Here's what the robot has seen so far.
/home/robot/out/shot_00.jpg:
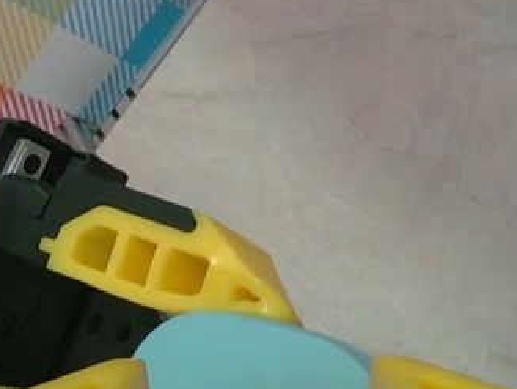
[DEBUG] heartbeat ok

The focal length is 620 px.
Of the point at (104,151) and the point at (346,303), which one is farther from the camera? the point at (104,151)
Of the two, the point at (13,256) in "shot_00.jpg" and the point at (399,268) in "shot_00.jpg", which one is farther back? the point at (399,268) in "shot_00.jpg"
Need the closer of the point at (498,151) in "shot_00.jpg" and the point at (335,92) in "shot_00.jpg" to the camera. the point at (498,151) in "shot_00.jpg"
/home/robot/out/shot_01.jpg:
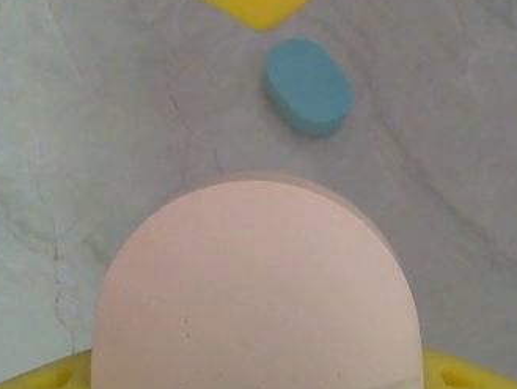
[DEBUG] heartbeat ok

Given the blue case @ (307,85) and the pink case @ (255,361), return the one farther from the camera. the blue case
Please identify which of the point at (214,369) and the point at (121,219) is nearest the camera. the point at (214,369)
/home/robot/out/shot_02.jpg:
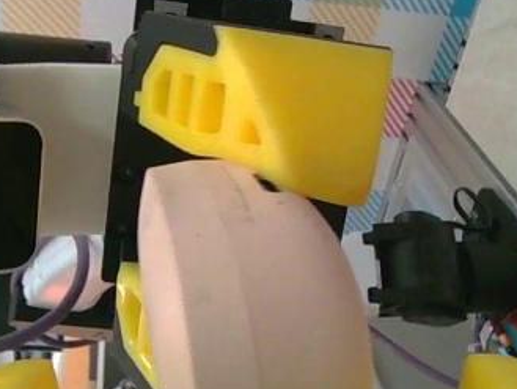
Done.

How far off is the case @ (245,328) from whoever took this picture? 8.2 centimetres
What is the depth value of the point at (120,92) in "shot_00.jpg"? 73.2 centimetres
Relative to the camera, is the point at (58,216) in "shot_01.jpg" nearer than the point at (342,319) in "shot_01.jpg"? no
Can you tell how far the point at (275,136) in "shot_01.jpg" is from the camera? 37.0 centimetres
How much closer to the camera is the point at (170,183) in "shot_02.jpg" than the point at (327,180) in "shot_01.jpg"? 26.8 centimetres
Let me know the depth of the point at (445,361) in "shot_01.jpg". 8.6 centimetres
